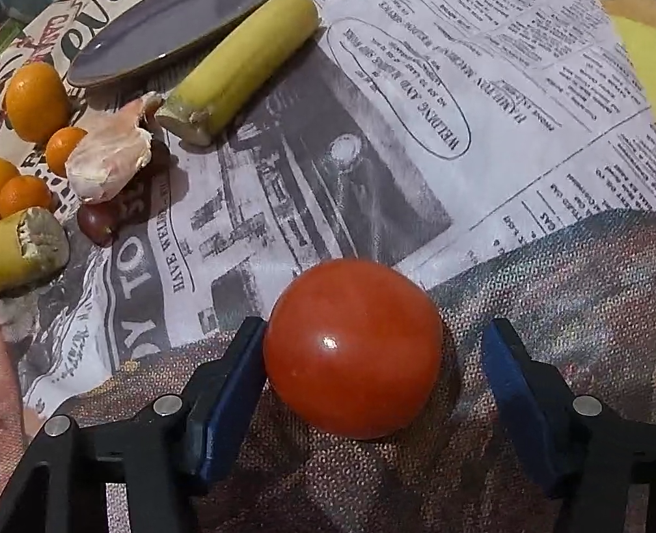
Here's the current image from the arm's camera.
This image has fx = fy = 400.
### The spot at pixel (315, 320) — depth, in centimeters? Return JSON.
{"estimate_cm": 9.4}

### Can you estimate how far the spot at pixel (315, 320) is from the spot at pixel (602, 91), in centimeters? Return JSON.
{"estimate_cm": 15.4}

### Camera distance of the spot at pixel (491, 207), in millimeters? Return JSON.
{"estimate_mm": 127}

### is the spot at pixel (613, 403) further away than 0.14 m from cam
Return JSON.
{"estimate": false}

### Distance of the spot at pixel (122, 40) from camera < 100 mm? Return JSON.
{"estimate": false}

